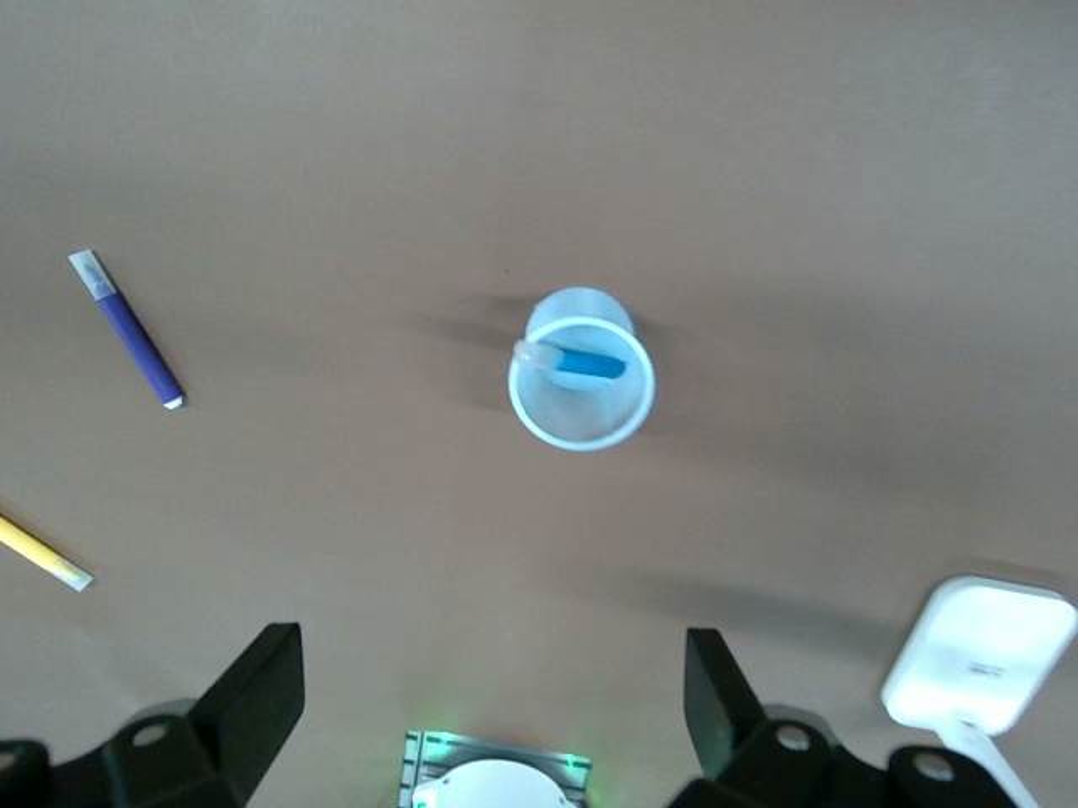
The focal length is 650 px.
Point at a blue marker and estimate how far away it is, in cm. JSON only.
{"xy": [85, 261], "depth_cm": 48.6}
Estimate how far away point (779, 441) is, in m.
0.524
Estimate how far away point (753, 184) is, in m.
0.447
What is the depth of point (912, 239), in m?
0.456
